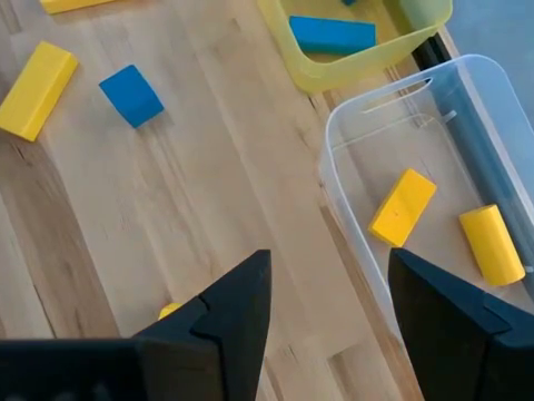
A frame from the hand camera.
1. pointing line of jaws within 4 cm of the yellow cube located at [398, 213]
(Y/N)
N
2. depth of the yellow cube located at [398, 213]
Tell me briefly.
About 29.2 cm from the camera.
3. Where does the yellow bar located at [483, 222] sit laterally compared with the fingertips? Tell me briefly.
Approximately 13.7 cm right.
4. In gripper-forward terms, how far away is the yellow bar located at [483, 222] from the tips? Tell me briefly.
Something like 17.2 cm.
